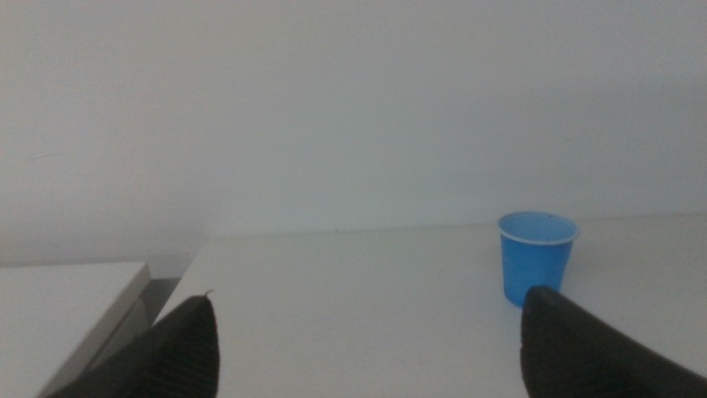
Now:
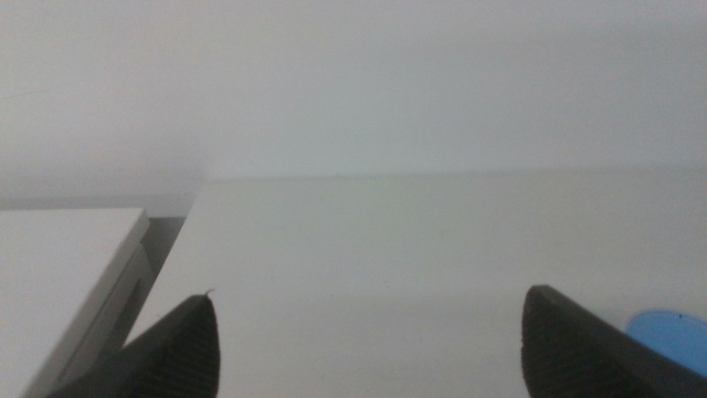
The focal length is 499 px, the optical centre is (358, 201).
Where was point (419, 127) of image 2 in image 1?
[412, 179]
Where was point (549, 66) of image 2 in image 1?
[529, 119]
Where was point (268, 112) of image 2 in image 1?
[270, 168]
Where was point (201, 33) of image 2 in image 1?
[210, 96]
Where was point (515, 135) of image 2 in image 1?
[504, 185]
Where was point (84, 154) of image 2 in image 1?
[92, 214]
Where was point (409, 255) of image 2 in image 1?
[406, 292]
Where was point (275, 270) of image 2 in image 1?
[273, 308]
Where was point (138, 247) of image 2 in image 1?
[137, 299]
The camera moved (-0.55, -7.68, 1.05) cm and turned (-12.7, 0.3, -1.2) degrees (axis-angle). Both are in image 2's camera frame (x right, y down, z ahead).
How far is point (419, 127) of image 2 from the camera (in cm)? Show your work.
Match in image 1: (412, 179)
Lens distortion: small
Corrected for the turn = (412, 179) rotated by (12.7, -0.3, 1.2) degrees = (413, 66)
Disparity in y = 66 − 127 = -61 px
Pixels from centre = 66 − 201 = -135 px
Depth = (focal length × move down − pixels from centre × move ahead) ÷ disparity = (499 × (-7.68) − (-135) × 1.05) ÷ (-61) = (-3832.32 − (-141.75)) ÷ (-61) = -3690.57 ÷ (-61) = 60.5 cm
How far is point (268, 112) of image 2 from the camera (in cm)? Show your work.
Match in image 1: (270, 168)
Lens distortion: small
Corrected for the turn = (270, 168) rotated by (12.7, -0.3, 1.2) degrees = (266, 51)
Disparity in y = 51 − 112 = -61 px
Pixels from centre = 51 − 201 = -150 px
Depth = (focal length × move down − pixels from centre × move ahead) ÷ disparity = (499 × (-7.68) − (-150) × 1.05) ÷ (-61) = (-3832.32 − (-157.5)) ÷ (-61) = -3674.82 ÷ (-61) = 60.2 cm
